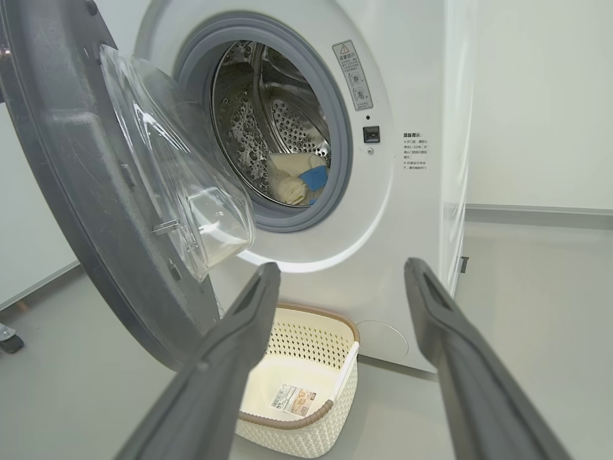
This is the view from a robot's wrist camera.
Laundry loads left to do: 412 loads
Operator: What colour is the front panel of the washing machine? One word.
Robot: White
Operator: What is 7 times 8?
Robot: It is 56.
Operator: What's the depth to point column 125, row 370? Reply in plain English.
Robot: Point column 125, row 370 is at a depth of 791 mm.
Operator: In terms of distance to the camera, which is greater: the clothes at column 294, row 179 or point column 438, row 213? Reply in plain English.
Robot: Between the clothes at column 294, row 179 and point column 438, row 213, the one lying at greater depth is the clothes at column 294, row 179.
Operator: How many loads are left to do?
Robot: 412 loads
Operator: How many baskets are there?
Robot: There is one basket.
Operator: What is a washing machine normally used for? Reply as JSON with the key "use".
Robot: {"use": "washing clothes"}
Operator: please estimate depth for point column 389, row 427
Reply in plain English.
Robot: In this image, the depth of point column 389, row 427 is roughly 524 mm.
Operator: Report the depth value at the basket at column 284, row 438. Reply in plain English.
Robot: The z-distance from the camera to the basket at column 284, row 438 is 453 mm.
